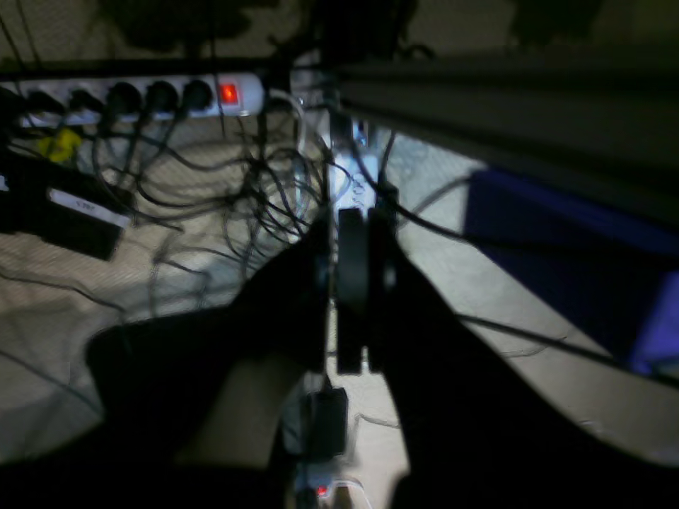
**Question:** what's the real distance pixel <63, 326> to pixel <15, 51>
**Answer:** 19 cm

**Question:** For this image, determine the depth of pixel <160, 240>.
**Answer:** Close to 29 cm.

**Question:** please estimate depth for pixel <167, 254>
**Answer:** Close to 30 cm.

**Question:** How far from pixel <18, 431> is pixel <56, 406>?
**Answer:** Roughly 4 cm in a straight line.

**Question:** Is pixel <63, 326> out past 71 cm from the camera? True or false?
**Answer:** False.

